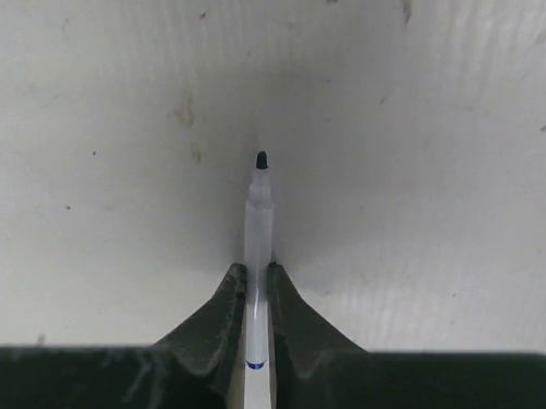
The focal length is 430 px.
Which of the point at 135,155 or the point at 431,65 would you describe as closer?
the point at 431,65

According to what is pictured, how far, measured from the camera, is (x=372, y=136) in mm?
123

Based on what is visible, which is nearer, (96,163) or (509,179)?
(509,179)

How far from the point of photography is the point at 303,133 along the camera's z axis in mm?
127

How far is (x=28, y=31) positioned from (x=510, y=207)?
152mm

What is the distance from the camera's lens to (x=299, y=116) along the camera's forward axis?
0.124 meters

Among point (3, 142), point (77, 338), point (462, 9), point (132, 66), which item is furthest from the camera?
point (77, 338)

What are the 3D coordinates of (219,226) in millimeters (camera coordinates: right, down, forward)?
(-19, 8, 147)

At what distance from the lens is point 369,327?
6.06 inches

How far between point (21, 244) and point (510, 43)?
0.181 m

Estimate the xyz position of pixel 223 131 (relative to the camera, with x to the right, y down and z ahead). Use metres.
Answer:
(-0.015, -0.022, 0.131)

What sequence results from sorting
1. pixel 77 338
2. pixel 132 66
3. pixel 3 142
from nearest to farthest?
pixel 132 66, pixel 3 142, pixel 77 338

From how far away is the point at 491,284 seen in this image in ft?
0.449

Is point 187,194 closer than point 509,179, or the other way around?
point 509,179

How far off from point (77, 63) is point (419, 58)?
9.9 cm

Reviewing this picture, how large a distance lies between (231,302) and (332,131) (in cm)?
5.7

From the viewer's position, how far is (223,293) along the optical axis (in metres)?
0.111

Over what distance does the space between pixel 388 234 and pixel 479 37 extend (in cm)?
6.0

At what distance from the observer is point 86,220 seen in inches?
6.18

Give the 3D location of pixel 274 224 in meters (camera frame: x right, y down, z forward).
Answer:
(0.000, 0.007, 0.142)

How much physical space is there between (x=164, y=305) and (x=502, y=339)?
12.5 centimetres

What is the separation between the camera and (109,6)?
0.120 meters

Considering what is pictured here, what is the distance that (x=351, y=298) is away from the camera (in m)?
0.150
